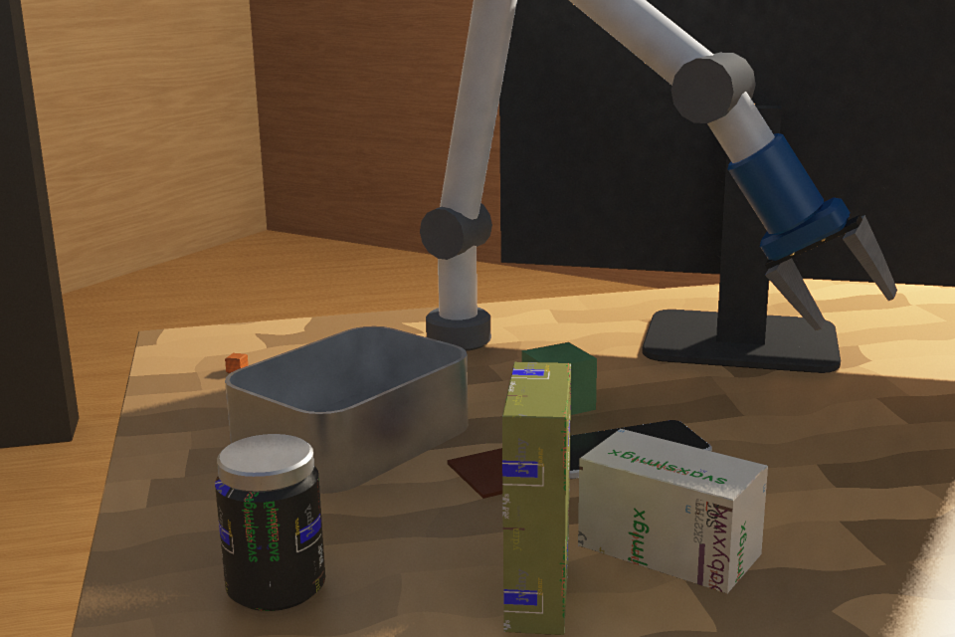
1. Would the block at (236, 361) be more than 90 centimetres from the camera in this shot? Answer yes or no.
Yes
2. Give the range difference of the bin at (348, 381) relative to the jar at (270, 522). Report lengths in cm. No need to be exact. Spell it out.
Thirty-nine centimetres
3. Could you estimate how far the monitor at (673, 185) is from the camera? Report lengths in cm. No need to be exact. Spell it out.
One hundred twenty-seven centimetres
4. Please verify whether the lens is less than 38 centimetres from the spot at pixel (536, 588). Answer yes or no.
No
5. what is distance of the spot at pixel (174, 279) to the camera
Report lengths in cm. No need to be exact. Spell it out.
Four hundred eleven centimetres
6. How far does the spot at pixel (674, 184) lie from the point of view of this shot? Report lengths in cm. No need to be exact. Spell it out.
One hundred twenty-seven centimetres
